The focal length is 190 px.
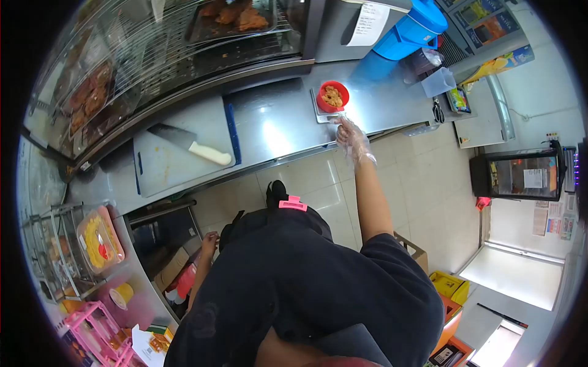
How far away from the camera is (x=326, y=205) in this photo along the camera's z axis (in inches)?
55.45

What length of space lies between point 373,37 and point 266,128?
0.426 m

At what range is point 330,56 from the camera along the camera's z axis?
0.520 m

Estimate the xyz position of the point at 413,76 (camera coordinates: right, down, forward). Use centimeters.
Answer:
(51.2, -51.2, 67.3)

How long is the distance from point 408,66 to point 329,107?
1.745 ft

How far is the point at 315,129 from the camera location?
597mm

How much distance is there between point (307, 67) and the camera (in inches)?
17.52

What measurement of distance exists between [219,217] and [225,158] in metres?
0.987

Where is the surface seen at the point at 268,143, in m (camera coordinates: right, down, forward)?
(-0.116, -0.126, 0.565)

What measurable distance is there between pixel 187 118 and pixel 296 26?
16.11 inches

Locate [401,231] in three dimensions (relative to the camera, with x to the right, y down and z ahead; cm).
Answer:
(91.1, 44.5, 157.8)

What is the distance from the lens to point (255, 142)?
0.551 meters

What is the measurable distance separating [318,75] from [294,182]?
0.933 metres

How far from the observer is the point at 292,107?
56.1 centimetres

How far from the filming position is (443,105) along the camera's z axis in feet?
2.325

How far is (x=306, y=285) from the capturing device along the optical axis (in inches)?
8.25

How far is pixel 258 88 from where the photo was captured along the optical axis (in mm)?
516

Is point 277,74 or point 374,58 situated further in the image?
point 374,58

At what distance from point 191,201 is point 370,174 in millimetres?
1265
